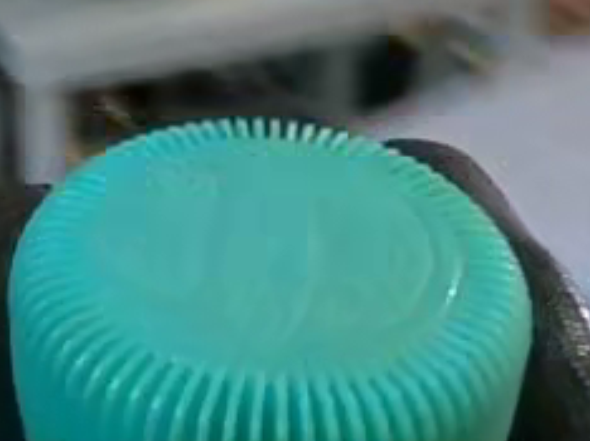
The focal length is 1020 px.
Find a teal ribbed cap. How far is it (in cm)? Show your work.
Pixel: (273, 326)
Edge pixels: (16, 378), (520, 378)
Apparent size = 520 − 16 = 504 px
Actual size ≈ 3.0 cm
Distance from the camera = focal length × actual size / apparent size = 1020 × 3.0 / 504 = 6.1 cm
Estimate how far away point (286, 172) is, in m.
0.072
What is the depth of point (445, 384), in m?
0.057
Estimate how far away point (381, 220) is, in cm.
6.8
